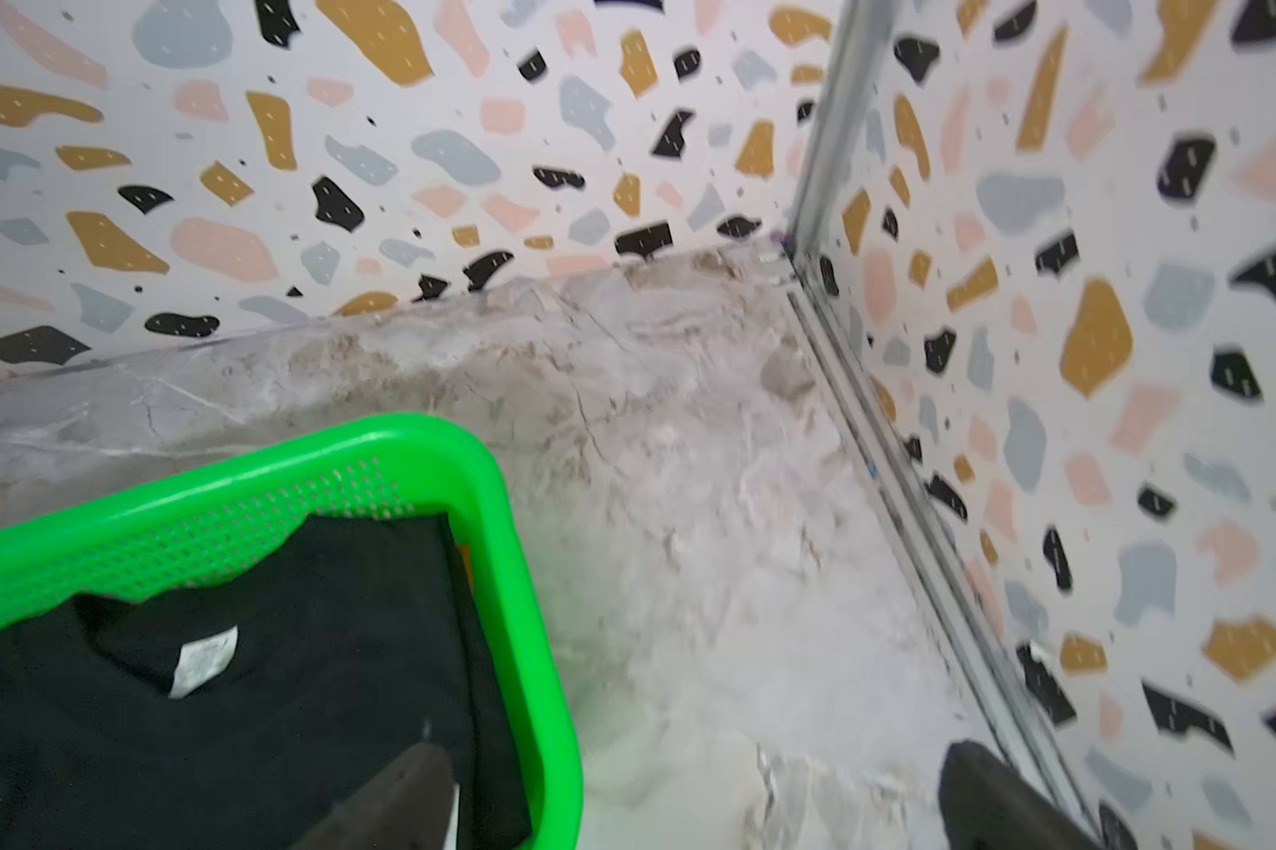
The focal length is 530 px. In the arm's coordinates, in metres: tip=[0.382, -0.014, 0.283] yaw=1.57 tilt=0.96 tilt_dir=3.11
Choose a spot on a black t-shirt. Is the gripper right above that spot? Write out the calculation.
Black t-shirt: at (130, 797)
Going straight down, the gripper lands at: (680, 771)
Offset right in the picture ≈ -0.281 m
Offset up in the picture ≈ -0.014 m
Picture right, in the arm's axes = (cos(yaw), sin(yaw)) = (cos(1.57), sin(1.57)) = (0.001, 1.000)
Picture up, in the arm's axes = (-sin(yaw), cos(yaw)) = (-1.000, 0.001)
Move = offset right × picture right + offset up × picture up = -0.281 × (0.001, 1.000) + (-0.014) × (-1.000, 0.001) = (0.014, -0.281) m
Target = tip + move = (0.382, -0.014) + (0.014, -0.281) = (0.396, -0.295) m
Distance to move = √(0.014² + (-0.281)²) = 0.281 m
Lined up (within 0.02 m)? 0.281 ≥ 0.02, so no
